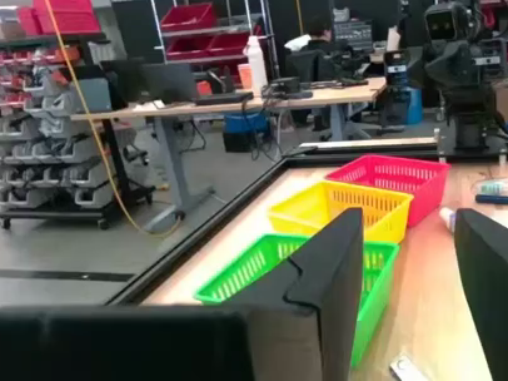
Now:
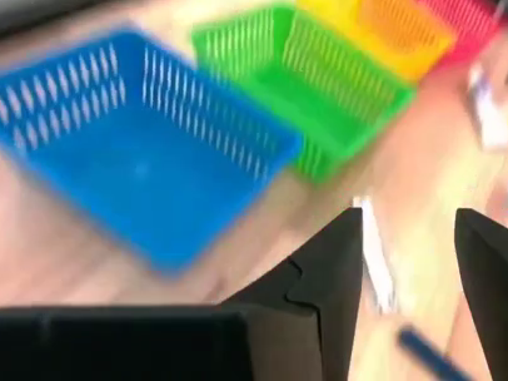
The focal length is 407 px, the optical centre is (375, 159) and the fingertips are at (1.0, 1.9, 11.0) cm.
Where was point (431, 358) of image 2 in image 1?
out of view
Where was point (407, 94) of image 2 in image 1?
[393, 249]
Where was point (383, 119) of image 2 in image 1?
[382, 278]
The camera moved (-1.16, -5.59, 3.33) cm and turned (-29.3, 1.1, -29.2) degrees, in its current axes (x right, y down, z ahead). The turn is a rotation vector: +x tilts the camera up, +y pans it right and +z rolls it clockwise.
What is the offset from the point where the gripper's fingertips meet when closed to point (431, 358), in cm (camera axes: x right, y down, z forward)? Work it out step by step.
Same point in image 1: out of view, so can't triangulate
Estimated depth ≈ 25.9 cm
Right of the camera = (x − centre x) × depth ÷ focal length = (431 − 375) × 25.9 ÷ 407 = 3.6 cm
Down from the camera = (y − centre y) × depth ÷ focal length = (358 − 159) × 25.9 ÷ 407 = 12.7 cm
Offset = (right, down, depth) − fingertips = (3.6, 12.7, 25.9) − (1.0, 1.9, 11.0) = (2.6, 10.8, 14.9) cm
Would closing now pinch that exact spot? no
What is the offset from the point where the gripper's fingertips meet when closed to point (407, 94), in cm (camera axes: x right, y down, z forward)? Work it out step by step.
Same point in image 1: (393, 249)
Lens distortion: small
Without the rotation = (393, 249) rotated by (29.3, -1.1, 29.2) degrees = (392, 40)
Shift in y = 40 − 94 = -54 px
Pixels from centre = 40 − 159 = -119 px
Depth = (focal length × move down − pixels from centre × move ahead) ÷ shift = (407 × (-5.59) − (-119) × 3.33) ÷ (-54) = (-2275.13 − (-396.27)) ÷ (-54) = -1878.86 ÷ (-54) = 34.8 cm
Right of the camera = (x − centre x) × depth ÷ focal length = (407 − 375) × 34.8 ÷ 407 = 2.7 cm
Down from the camera = (y − centre y) × depth ÷ focal length = (94 − 159) × 34.8 ÷ 407 = -5.6 cm
Offset = (right, down, depth) − fingertips = (2.7, -5.6, 34.8) − (1.0, 1.9, 11.0) = (1.7, -7.5, 23.8) cm
Would closing now pinch that exact spot? no
